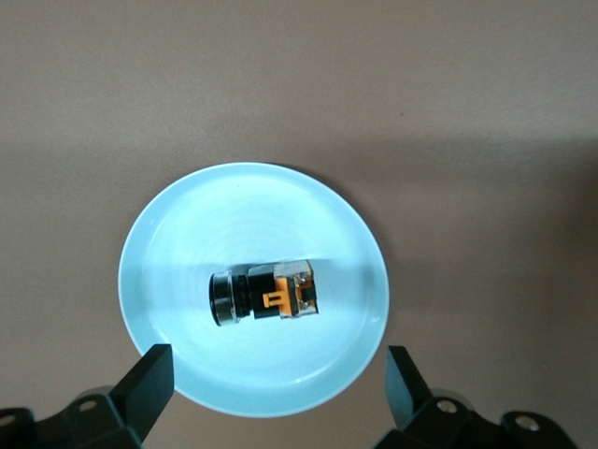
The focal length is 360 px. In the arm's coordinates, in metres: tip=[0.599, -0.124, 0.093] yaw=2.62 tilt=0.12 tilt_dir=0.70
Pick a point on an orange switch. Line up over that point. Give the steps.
Orange switch: at (265, 296)
Going straight down, the gripper lands at: (289, 308)
Offset right in the image ≈ -0.014 m
Offset up in the image ≈ 0.009 m
Image right, in the arm's axes = (cos(yaw), sin(yaw)) = (cos(2.62), sin(2.62)) = (-0.867, 0.498)
Image up, in the arm's axes = (-sin(yaw), cos(yaw)) = (-0.498, -0.867)
Move = offset right × image right + offset up × image up = -0.014 × (-0.867, 0.498) + 0.009 × (-0.498, -0.867) = (0.008, -0.015) m
Goal = tip + move = (0.599, -0.124) + (0.008, -0.015) = (0.607, -0.139) m
Length of the move = √(0.008² + (-0.015)²) = 0.017 m
Lined up already (within 0.02 m)? 0.017 < 0.02, so yes
